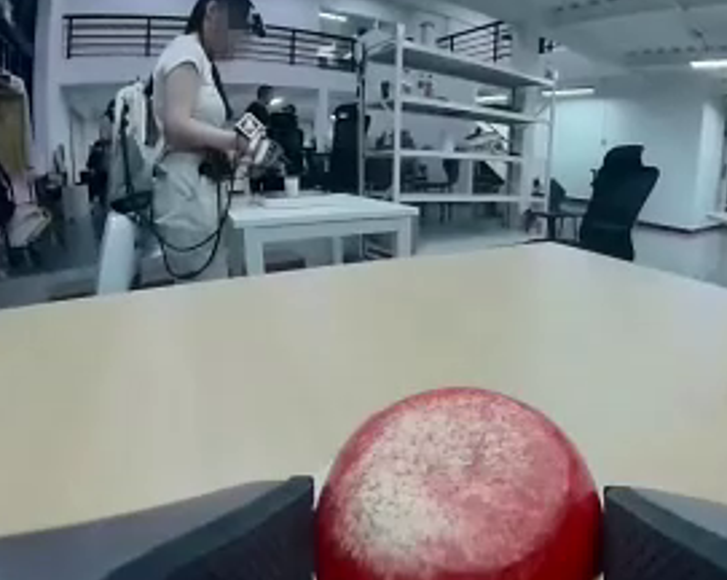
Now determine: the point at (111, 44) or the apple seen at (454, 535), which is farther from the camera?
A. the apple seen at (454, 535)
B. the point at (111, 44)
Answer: B.
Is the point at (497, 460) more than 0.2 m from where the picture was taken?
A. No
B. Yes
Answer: A.
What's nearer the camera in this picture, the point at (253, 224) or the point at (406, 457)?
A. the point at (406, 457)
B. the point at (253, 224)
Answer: A.
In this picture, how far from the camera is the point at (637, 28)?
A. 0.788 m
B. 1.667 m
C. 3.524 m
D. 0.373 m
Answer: C.
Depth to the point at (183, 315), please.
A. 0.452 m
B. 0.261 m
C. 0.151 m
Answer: A.
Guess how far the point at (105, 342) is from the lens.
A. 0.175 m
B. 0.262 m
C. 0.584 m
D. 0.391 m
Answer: D.
